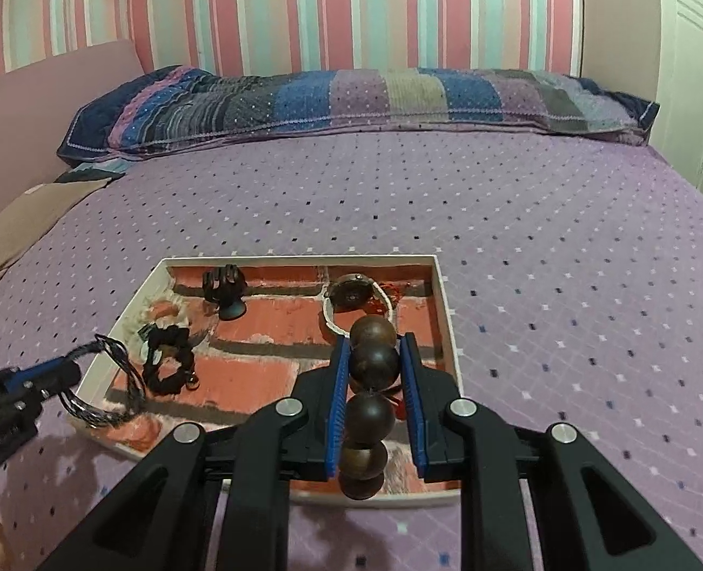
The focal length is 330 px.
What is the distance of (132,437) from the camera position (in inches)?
9.00

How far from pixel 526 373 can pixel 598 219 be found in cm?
36.1

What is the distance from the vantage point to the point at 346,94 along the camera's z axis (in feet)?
2.721

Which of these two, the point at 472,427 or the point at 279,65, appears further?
the point at 279,65

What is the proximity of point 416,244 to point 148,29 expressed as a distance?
1881mm

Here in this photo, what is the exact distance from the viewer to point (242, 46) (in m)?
1.230

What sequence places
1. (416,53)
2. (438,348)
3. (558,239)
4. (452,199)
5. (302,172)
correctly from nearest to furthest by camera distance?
1. (438,348)
2. (558,239)
3. (452,199)
4. (302,172)
5. (416,53)

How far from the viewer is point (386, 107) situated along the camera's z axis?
2.699ft

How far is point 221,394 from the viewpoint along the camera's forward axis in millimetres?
268

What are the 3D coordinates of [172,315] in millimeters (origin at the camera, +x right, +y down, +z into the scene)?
(-189, 34, 315)

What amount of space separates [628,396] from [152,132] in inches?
51.36

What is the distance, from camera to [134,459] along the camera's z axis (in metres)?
0.208

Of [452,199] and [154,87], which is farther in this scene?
[154,87]

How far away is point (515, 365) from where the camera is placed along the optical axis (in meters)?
0.268

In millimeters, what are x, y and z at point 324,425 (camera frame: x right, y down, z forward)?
(-7, 33, 74)

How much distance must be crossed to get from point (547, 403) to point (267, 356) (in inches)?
9.92

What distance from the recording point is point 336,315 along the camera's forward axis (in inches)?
13.11
